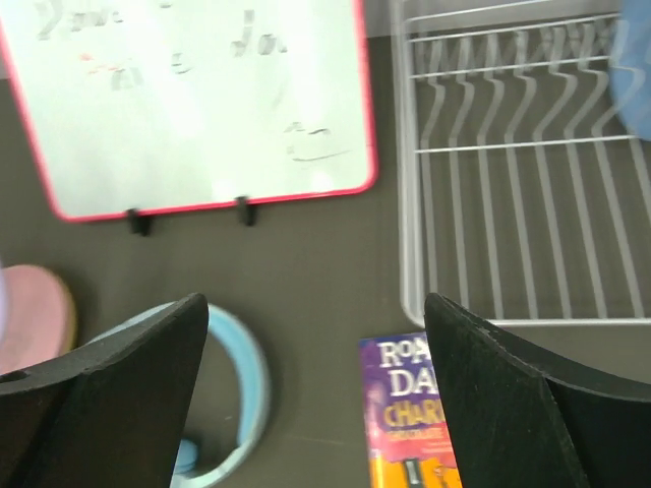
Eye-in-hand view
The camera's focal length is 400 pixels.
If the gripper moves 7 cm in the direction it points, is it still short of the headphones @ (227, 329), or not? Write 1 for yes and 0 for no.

1

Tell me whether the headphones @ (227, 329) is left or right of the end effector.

left

